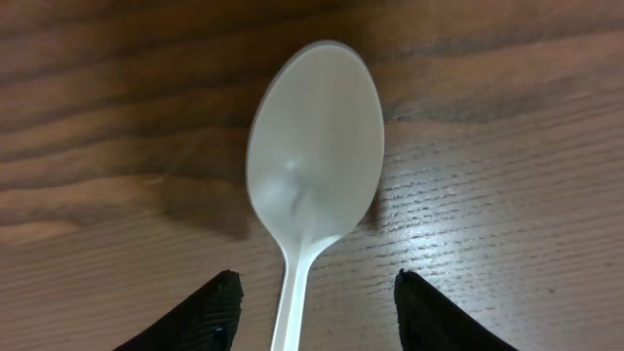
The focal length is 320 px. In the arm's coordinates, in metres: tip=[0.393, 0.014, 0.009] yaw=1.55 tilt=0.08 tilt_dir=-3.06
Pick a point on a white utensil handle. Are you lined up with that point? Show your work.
White utensil handle: pixel (287, 332)
Spot straight below the gripper: (311, 261)
Offset right in the picture ≈ -0.010 m
Offset up in the picture ≈ -0.036 m
Picture right, in the arm's axes = (cos(yaw), sin(yaw)) = (cos(1.55), sin(1.55)) = (0.021, 1.000)
Picture up, in the arm's axes = (-sin(yaw), cos(yaw)) = (-1.000, 0.021)
Move = offset right * picture right + offset up * picture up = -0.010 * (0.021, 1.000) + (-0.036) * (-1.000, 0.021) = (0.036, -0.011) m
Target = tip + move = (0.393, 0.014) + (0.036, -0.011) = (0.429, 0.003) m
Length of the move = sqrt(0.036^2 + (-0.011)^2) = 0.038 m
Lined up (within 0.02 m)? 0.038 >= 0.02, so no
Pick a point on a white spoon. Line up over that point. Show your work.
White spoon: pixel (315, 152)
Spot straight below the gripper: (311, 261)
Offset right in the picture ≈ 0.000 m
Offset up in the picture ≈ 0.038 m
Picture right, in the arm's axes = (cos(yaw), sin(yaw)) = (cos(1.55), sin(1.55)) = (0.021, 1.000)
Picture up, in the arm's axes = (-sin(yaw), cos(yaw)) = (-1.000, 0.021)
Move = offset right * picture right + offset up * picture up = 0.000 * (0.021, 1.000) + 0.038 * (-1.000, 0.021) = (-0.038, 0.001) m
Target = tip + move = (0.393, 0.014) + (-0.038, 0.001) = (0.355, 0.015) m
Length of the move = sqrt((-0.038)^2 + 0.001^2) = 0.038 m
Already lined up (within 0.02 m)? 0.038 >= 0.02, so no
